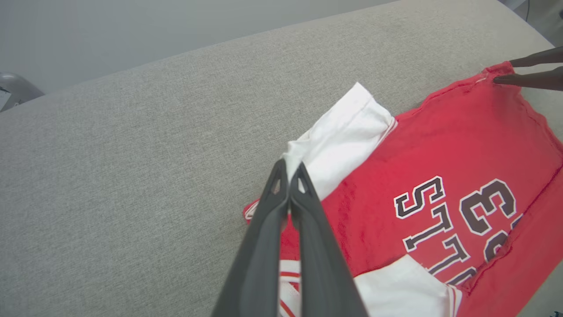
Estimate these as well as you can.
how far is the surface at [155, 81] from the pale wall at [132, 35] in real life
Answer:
27.2 cm
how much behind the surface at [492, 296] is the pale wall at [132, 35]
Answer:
24.3 cm
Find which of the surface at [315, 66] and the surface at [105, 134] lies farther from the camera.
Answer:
The surface at [315, 66]
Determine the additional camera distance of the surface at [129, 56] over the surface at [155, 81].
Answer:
20.2 cm
